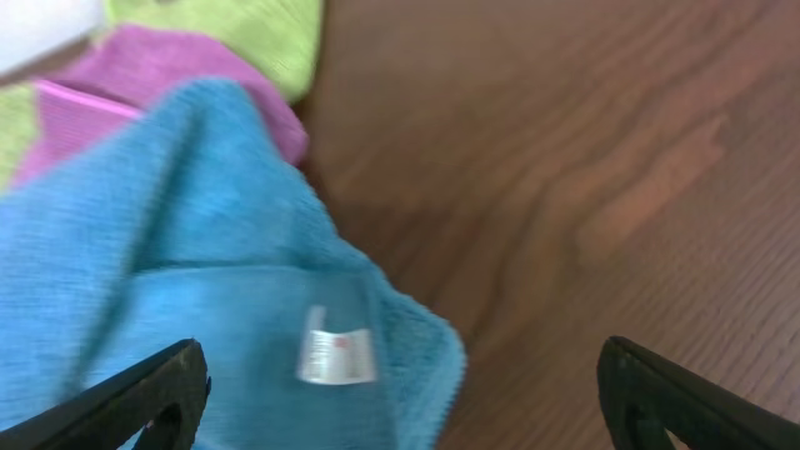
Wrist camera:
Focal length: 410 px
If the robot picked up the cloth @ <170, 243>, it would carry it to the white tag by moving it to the right in the frame.
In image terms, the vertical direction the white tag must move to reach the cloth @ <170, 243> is up.
